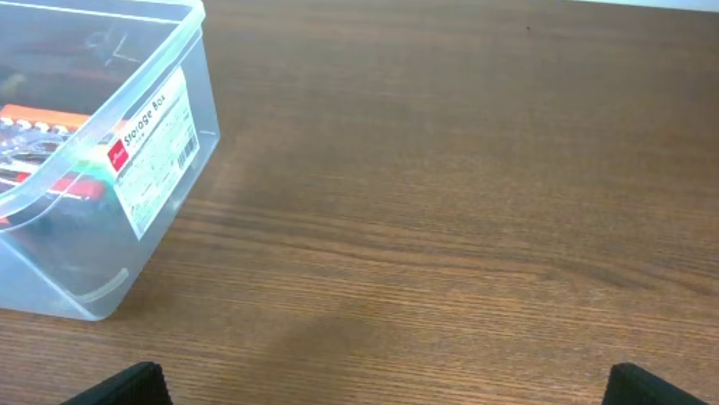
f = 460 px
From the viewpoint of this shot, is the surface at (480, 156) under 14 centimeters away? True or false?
False.
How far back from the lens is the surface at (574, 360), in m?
Around 0.227 meters.
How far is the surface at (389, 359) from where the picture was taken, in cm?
Around 22.9 centimeters.
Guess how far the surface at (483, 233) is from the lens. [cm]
Around 28.7 centimeters.
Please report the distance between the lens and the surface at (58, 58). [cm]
Around 34.8 centimeters.
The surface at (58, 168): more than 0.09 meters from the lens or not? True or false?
True.
